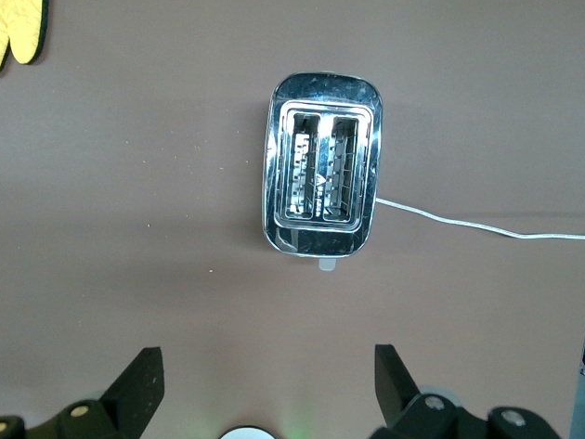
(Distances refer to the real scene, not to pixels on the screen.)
(1) How far does the spot at (401, 185) sit from the spot at (59, 206)?
Solution: 0.632 m
(2) between the spot at (59, 206) and the spot at (327, 213) which is further from camera
Solution: The spot at (59, 206)
(3) What's the camera's distance to the spot at (235, 139)?
Solution: 0.648 m
